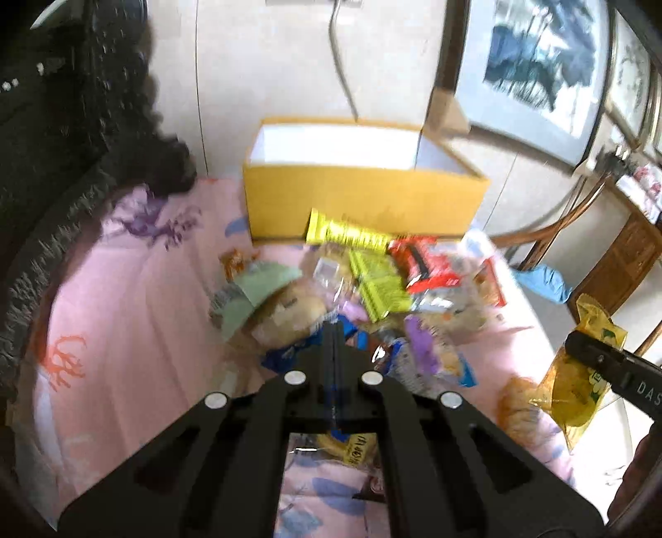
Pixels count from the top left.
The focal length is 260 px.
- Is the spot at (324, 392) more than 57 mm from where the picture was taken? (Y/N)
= Y
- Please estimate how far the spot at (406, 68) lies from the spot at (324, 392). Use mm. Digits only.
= 550
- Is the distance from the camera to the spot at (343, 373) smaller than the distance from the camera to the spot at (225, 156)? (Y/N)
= Y
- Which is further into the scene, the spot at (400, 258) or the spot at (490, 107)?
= spot at (490, 107)
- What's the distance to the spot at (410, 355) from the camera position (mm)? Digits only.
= 188
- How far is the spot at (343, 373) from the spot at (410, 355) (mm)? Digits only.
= 126
